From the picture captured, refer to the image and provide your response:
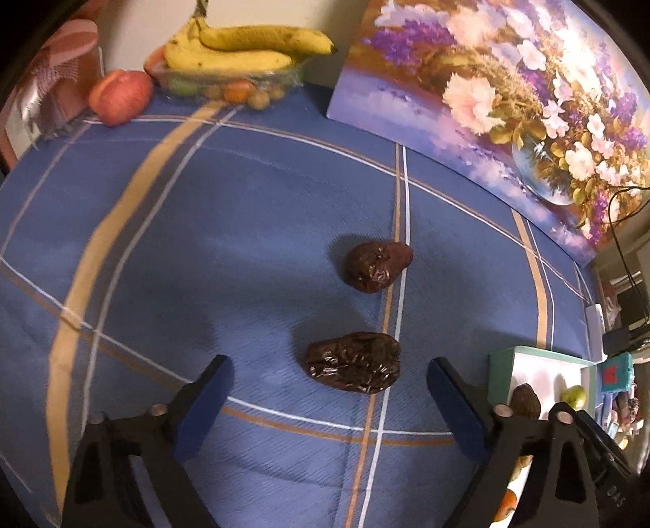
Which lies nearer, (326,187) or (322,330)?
(322,330)

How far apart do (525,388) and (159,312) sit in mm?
302

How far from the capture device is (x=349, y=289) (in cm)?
17.1

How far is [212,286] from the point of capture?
0.483 ft

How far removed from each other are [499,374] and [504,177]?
0.260m

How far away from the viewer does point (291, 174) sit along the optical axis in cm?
19.4

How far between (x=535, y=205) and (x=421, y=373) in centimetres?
33.2

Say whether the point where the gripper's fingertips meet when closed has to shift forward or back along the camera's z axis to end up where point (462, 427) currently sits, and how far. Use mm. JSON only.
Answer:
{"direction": "back", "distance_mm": 62}

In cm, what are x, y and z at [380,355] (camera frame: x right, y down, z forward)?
(2.8, 3.8, 13.2)

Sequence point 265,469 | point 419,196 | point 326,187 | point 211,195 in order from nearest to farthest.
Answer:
point 265,469 < point 211,195 < point 326,187 < point 419,196

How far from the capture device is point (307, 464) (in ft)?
0.405

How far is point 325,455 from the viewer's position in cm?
12.8

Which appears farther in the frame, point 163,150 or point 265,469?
point 163,150

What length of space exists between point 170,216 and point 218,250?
5.3 cm

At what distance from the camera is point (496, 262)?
0.733 feet

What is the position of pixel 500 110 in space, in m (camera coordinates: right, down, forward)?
(0.204, -0.208, 0.186)

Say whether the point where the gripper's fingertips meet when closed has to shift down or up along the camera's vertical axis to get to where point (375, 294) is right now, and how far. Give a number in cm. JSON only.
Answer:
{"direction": "up", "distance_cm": 2.8}

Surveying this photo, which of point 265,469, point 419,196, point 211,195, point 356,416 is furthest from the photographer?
point 419,196

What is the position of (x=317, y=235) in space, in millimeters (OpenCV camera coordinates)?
(-8, -37, 179)

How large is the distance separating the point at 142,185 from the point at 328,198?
6.47 inches

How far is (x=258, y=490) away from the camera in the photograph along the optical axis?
0.358ft

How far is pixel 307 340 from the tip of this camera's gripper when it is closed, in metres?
0.025

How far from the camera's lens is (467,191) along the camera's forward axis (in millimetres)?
260

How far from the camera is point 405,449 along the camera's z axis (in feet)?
0.460

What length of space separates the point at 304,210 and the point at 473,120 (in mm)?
236

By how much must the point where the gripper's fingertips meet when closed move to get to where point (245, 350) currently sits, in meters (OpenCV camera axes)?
(-0.049, 0.004, 0.009)

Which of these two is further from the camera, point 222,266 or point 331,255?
point 331,255
